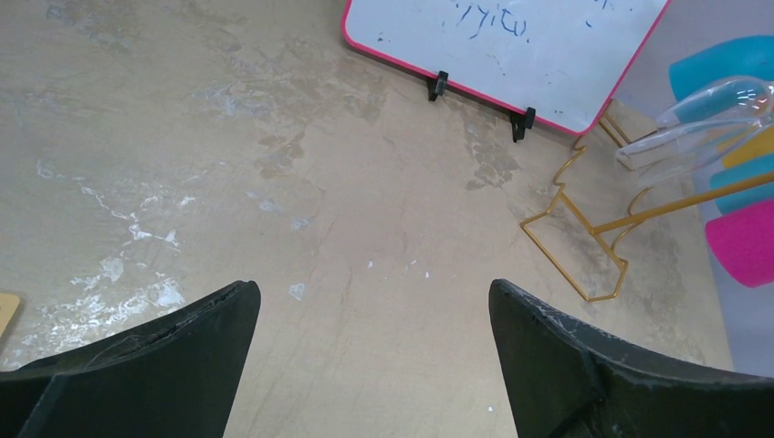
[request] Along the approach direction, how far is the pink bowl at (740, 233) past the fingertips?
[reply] 18.1 centimetres along the approach axis.
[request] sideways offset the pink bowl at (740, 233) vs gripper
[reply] Something like 36.8 centimetres to the right.
